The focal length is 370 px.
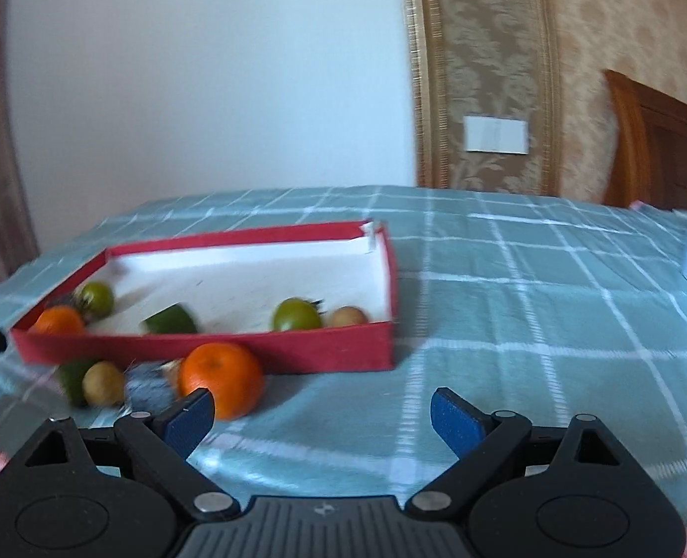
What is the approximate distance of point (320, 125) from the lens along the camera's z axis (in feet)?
2.87

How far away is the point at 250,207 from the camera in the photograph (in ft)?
1.97

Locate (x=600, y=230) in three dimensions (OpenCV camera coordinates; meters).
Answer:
(0.372, -0.076, 0.441)

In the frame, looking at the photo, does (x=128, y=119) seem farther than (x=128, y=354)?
Yes

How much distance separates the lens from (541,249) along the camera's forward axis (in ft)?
1.24

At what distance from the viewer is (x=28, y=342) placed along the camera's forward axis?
21.3 cm

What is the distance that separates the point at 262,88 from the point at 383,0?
0.39m

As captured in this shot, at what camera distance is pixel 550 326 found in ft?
0.81

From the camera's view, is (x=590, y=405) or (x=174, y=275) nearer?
(x=590, y=405)

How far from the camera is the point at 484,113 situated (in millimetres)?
793

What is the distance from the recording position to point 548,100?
779 millimetres

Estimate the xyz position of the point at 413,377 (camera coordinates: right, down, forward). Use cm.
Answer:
(4.1, 5.7, 20.8)

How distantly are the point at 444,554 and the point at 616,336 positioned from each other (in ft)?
0.88

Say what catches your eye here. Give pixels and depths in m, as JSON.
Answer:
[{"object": "loose orange", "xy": [221, 377], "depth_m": 0.174}, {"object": "small yellowish fruit", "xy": [104, 383], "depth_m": 0.174}]

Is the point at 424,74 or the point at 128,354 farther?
the point at 424,74

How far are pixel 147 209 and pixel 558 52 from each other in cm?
109.7

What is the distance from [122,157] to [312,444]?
1.00 metres

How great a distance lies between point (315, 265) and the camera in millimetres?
354
